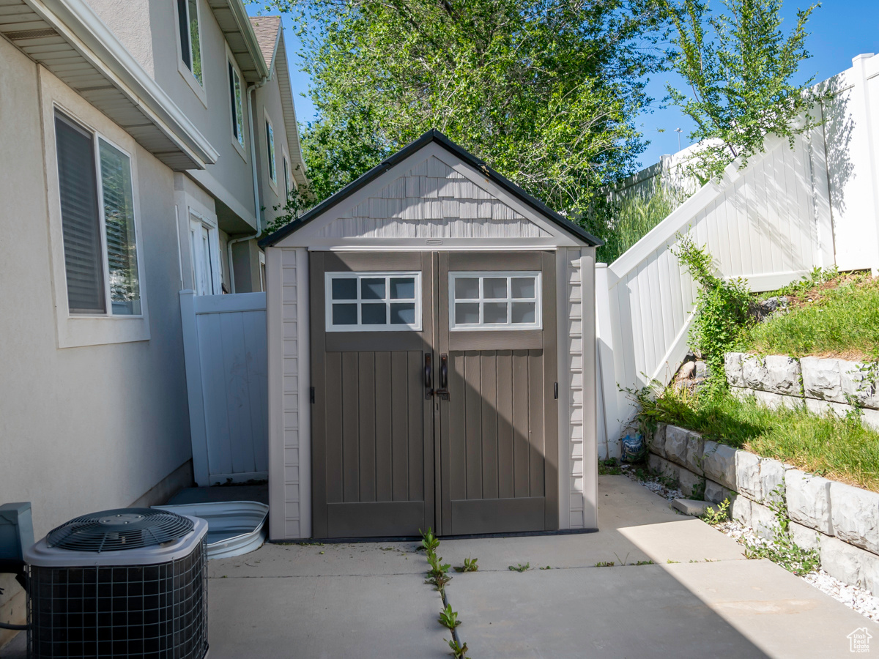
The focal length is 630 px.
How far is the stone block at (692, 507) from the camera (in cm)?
485.2
